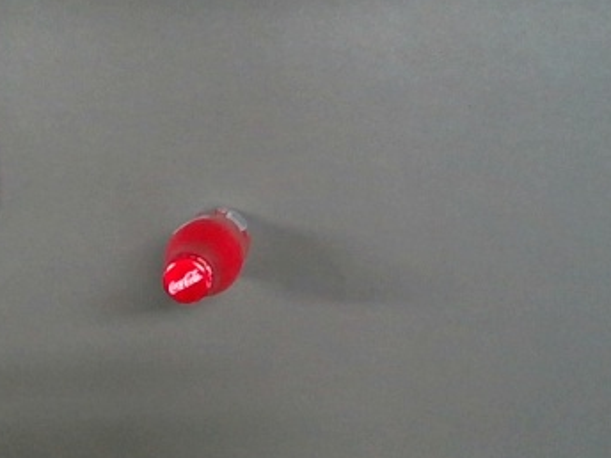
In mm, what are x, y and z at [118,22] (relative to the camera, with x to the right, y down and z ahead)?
(-149, -164, 534)

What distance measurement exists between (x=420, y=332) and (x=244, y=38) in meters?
0.277

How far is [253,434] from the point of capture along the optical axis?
575 millimetres

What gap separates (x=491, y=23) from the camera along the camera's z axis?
1.798 feet

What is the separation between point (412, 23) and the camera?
1.789ft

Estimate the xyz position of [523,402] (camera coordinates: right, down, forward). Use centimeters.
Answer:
(17.9, 14.4, 58.2)

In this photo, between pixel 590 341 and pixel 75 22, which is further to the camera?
pixel 590 341

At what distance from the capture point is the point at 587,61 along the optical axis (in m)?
0.555

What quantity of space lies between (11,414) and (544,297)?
45.8 centimetres

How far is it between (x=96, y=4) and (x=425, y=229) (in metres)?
0.317

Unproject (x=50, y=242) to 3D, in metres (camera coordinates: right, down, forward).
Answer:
(-0.211, 0.011, 0.550)

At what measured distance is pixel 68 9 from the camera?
531 millimetres

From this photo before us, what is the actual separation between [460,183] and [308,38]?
167 mm

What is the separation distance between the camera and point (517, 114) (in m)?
0.556

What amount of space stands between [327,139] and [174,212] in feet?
0.446

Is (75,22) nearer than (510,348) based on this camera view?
Yes

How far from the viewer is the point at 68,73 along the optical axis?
1.759ft

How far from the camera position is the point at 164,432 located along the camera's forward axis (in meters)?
0.571

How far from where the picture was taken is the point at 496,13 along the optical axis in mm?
547

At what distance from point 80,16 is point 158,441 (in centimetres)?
35.7
